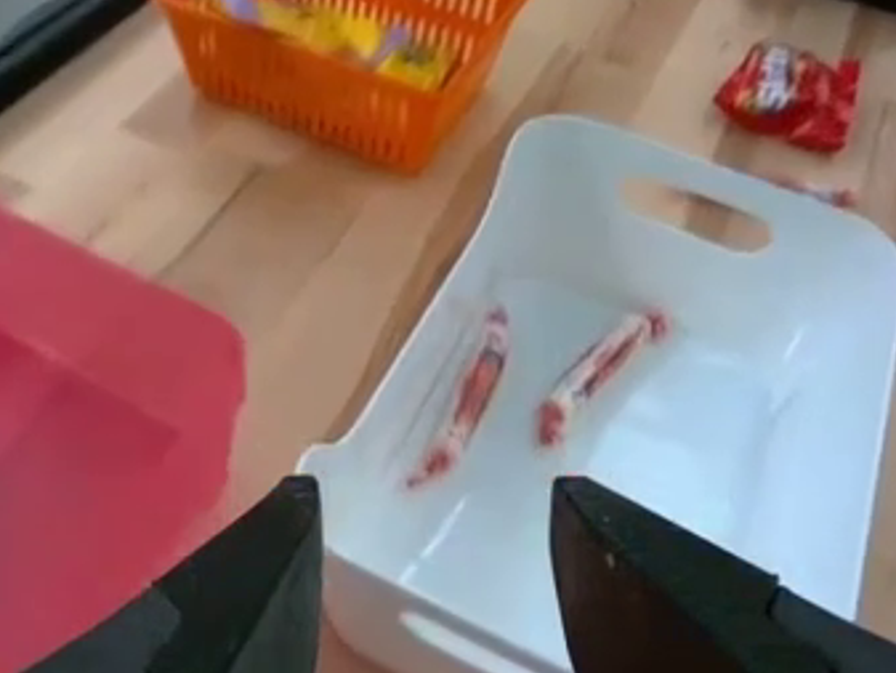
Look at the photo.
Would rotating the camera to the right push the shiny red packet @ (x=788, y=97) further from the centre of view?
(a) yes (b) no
(b)
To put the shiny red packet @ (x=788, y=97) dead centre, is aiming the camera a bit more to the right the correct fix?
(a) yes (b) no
(a)
